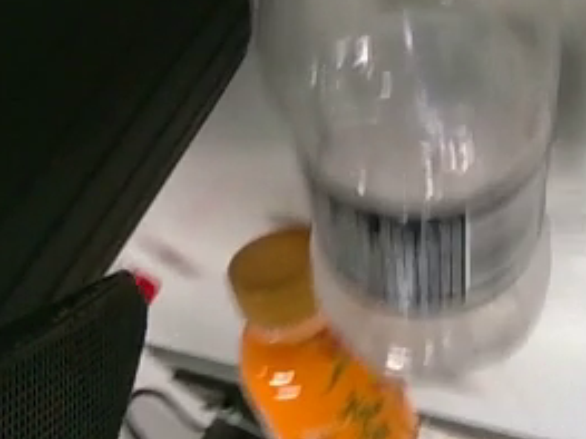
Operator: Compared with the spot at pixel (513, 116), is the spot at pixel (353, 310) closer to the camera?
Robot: Nope
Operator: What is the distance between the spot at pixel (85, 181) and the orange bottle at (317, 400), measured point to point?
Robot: ~18.3 cm
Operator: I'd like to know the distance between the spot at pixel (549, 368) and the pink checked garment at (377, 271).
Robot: I don't see a pink checked garment.
